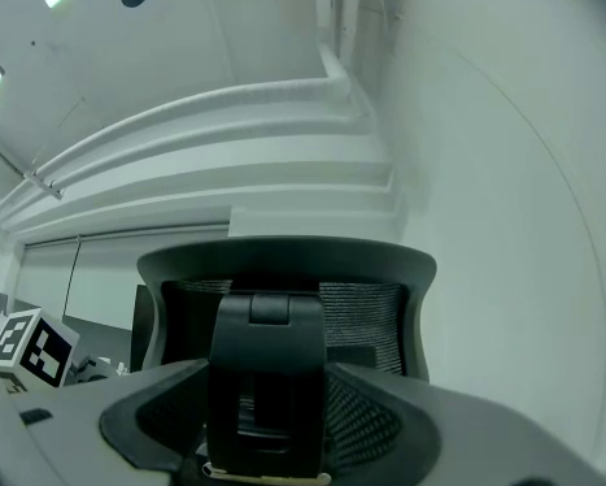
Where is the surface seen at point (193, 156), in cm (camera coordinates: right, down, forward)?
(-70.1, -60.7, 115.6)

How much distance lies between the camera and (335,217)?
1.26 metres

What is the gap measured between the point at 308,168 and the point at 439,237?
0.81 metres

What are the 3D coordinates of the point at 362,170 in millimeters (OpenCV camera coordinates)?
(390, -464, 1267)

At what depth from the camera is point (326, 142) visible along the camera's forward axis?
126.5 centimetres

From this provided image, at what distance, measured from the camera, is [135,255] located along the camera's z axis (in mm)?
1170

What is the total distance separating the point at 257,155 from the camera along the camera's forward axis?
1.18 m

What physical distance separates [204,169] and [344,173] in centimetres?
88.8

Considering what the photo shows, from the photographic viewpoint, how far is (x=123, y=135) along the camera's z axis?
74.7 centimetres

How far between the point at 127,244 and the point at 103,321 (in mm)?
645

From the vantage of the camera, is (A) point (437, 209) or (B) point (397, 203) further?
(B) point (397, 203)

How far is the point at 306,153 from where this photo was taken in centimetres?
120.9

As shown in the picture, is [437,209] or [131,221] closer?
[437,209]

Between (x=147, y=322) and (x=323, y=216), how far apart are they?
1086 millimetres

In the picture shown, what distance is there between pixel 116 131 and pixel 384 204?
5.482 ft

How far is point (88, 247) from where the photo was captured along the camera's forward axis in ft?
3.73

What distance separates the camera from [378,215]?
1.29m

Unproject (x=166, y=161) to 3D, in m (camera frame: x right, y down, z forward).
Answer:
(-0.914, -0.605, 1.135)

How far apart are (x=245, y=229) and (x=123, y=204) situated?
3.381 feet

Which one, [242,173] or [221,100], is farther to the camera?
[242,173]

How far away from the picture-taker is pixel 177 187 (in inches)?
46.73
